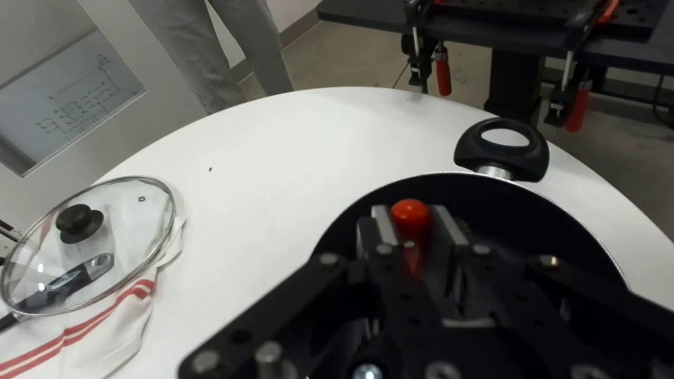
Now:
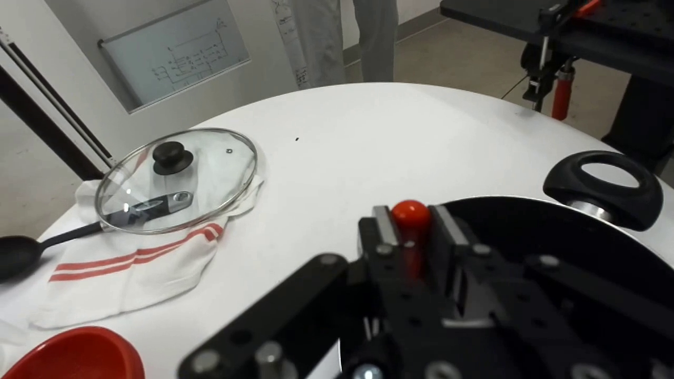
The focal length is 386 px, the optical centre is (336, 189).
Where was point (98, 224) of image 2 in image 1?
[11, 316]
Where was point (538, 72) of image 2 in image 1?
[416, 59]
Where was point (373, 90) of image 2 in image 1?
[274, 104]
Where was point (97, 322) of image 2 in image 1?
out of view
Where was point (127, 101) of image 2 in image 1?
[16, 163]
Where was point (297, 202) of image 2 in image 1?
[224, 233]
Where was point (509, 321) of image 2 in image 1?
on the gripper
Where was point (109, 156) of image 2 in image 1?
[11, 228]
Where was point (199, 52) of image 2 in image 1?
[86, 94]
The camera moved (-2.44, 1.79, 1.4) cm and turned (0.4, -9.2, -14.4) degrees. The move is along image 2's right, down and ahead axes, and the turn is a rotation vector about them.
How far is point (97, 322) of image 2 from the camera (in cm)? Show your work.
In image 1: out of view, so can't triangulate
Depth ~ 48.1 cm
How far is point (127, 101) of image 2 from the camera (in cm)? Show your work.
In image 1: (16, 163)
Lens distortion: small
With the camera's turn undone = (16, 163) rotated by (-0.4, 9.2, 14.4) degrees = (123, 105)
Shift in x = 123 - 127 = -4 px, too small to triangulate
Depth ~ 155.3 cm
